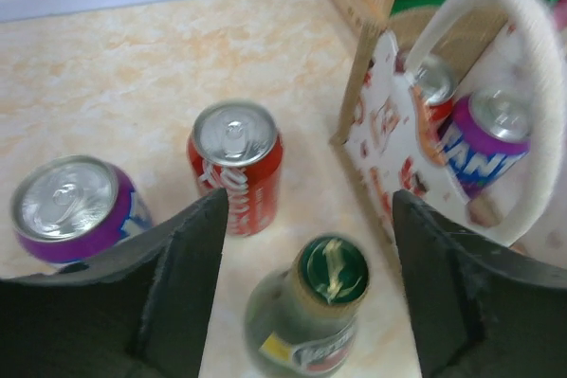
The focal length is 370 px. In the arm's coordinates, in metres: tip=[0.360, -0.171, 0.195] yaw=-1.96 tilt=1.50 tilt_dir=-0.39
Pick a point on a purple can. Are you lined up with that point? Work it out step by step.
Purple can: pixel (71, 207)
Going straight down, the gripper lands at: (291, 306)
Offset right in the picture ≈ -0.126 m
Offset up in the picture ≈ 0.018 m
Picture right, in the arm's axes = (cos(yaw), sin(yaw)) = (cos(-1.96), sin(-1.96)) = (-0.379, -0.925)
Picture up, in the arm's axes = (-sin(yaw), cos(yaw)) = (0.925, -0.379)
Move = offset right × picture right + offset up × picture up = -0.126 × (-0.379, -0.925) + 0.018 × (0.925, -0.379) = (0.064, 0.110) m
Goal = tip + move = (0.360, -0.171) + (0.064, 0.110) = (0.424, -0.061) m
Length of the move = √(0.064² + 0.110²) = 0.127 m
Lined up (within 0.02 m)? 0.127 ≥ 0.02, so no
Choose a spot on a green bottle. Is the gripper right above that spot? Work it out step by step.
Green bottle: pixel (320, 302)
Going straight down, the gripper lands at: (291, 306)
Offset right in the picture ≈ 0.003 m
Offset up in the picture ≈ -0.042 m
Picture right, in the arm's axes = (cos(yaw), sin(yaw)) = (cos(-1.96), sin(-1.96)) = (-0.379, -0.925)
Picture up, in the arm's axes = (-sin(yaw), cos(yaw)) = (0.925, -0.379)
Move = offset right × picture right + offset up × picture up = 0.003 × (-0.379, -0.925) + (-0.042) × (0.925, -0.379) = (-0.040, 0.013) m
Goal = tip + move = (0.360, -0.171) + (-0.040, 0.013) = (0.320, -0.158) m
Length of the move = √((-0.040)² + 0.013²) = 0.042 m
Lined up (within 0.02 m)? 0.042 ≥ 0.02, so no
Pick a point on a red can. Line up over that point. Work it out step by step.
Red can: pixel (431, 82)
Going straight down, the gripper lands at: (291, 306)
Offset right in the picture ≈ 0.096 m
Offset up in the picture ≈ 0.138 m
Picture right, in the arm's axes = (cos(yaw), sin(yaw)) = (cos(-1.96), sin(-1.96)) = (-0.379, -0.925)
Picture up, in the arm's axes = (-sin(yaw), cos(yaw)) = (0.925, -0.379)
Move = offset right × picture right + offset up × picture up = 0.096 × (-0.379, -0.925) + 0.138 × (0.925, -0.379) = (0.091, -0.141) m
Goal = tip + move = (0.360, -0.171) + (0.091, -0.141) = (0.451, -0.312) m
Length of the move = √(0.091² + (-0.141)²) = 0.168 m
Lined up to begin with (within 0.02 m)? 0.168 ≥ 0.02, so no
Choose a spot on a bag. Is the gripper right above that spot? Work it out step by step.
Bag: pixel (379, 136)
Going straight down, the gripper lands at: (291, 306)
Offset right in the picture ≈ 0.059 m
Offset up in the picture ≈ 0.105 m
Picture right, in the arm's axes = (cos(yaw), sin(yaw)) = (cos(-1.96), sin(-1.96)) = (-0.379, -0.925)
Picture up, in the arm's axes = (-sin(yaw), cos(yaw)) = (0.925, -0.379)
Move = offset right × picture right + offset up × picture up = 0.059 × (-0.379, -0.925) + 0.105 × (0.925, -0.379) = (0.075, -0.094) m
Goal = tip + move = (0.360, -0.171) + (0.075, -0.094) = (0.435, -0.265) m
Length of the move = √(0.075² + (-0.094)²) = 0.120 m
Lined up (within 0.02 m)? 0.120 ≥ 0.02, so no
